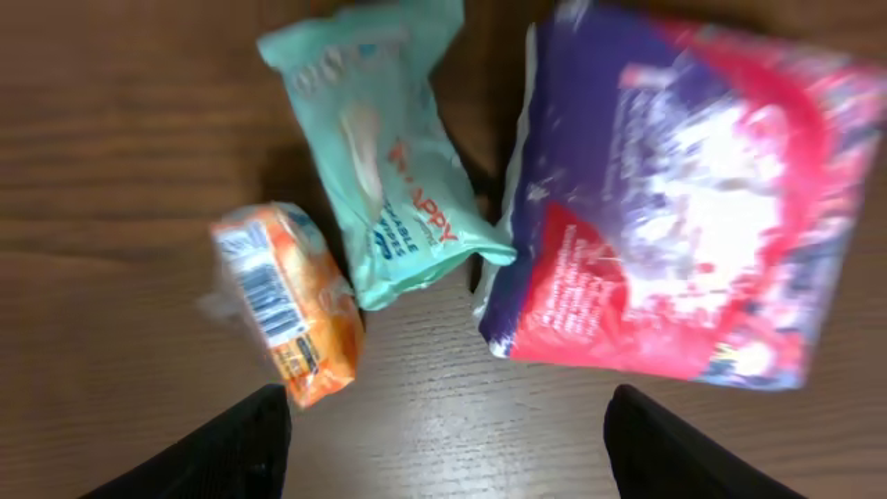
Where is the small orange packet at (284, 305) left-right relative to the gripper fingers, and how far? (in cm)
Left: 5.9 cm
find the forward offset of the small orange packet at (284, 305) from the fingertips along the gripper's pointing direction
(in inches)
2.7 in
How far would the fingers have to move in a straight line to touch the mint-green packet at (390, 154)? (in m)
0.101 m
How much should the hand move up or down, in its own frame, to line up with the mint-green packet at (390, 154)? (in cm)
Up: 3.1 cm
